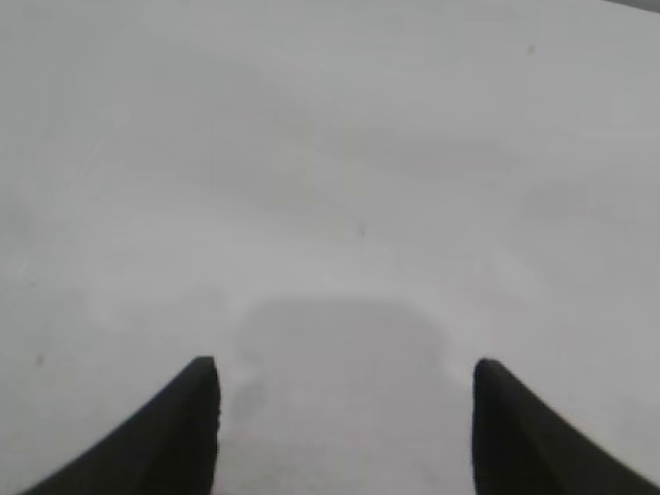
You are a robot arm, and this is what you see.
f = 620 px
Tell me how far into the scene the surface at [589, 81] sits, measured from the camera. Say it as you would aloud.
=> Twenty-seven centimetres
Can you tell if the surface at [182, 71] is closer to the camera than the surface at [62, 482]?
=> No
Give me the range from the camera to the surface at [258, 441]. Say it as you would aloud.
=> Twenty-four centimetres
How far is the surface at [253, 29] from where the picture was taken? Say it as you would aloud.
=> Twenty-eight centimetres
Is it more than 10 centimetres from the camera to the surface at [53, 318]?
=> Yes
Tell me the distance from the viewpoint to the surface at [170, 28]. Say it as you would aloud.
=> Twenty-nine centimetres
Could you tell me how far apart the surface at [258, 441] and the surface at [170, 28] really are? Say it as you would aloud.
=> Nineteen centimetres
